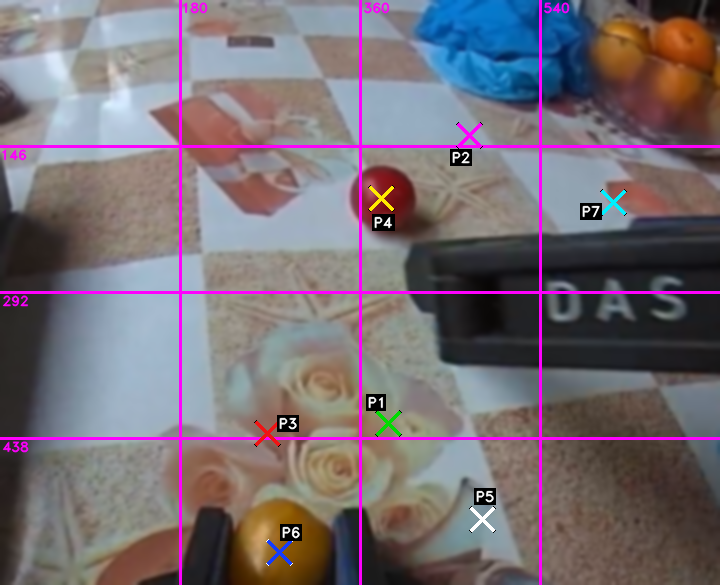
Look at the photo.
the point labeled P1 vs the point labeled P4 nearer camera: point labeled P1
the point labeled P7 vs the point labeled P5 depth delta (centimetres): 11.6
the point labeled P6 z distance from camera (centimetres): 10.7
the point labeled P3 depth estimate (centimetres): 14.3
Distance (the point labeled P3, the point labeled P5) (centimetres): 5.4
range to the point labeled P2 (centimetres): 27.3
